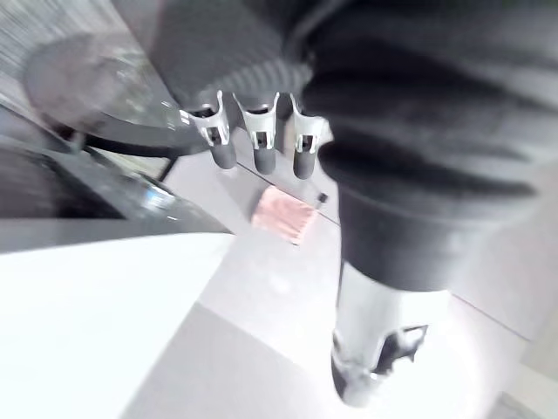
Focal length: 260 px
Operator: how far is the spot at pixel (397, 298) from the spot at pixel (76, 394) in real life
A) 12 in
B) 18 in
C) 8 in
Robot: C
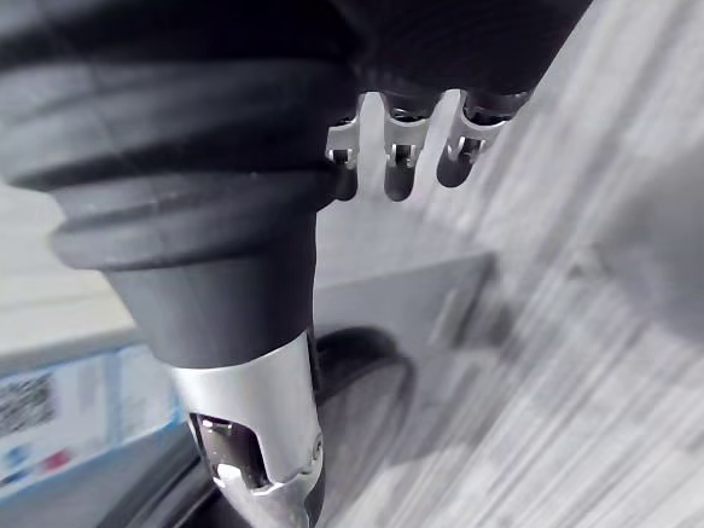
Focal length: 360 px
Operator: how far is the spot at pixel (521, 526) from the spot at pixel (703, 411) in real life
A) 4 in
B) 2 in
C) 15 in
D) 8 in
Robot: C
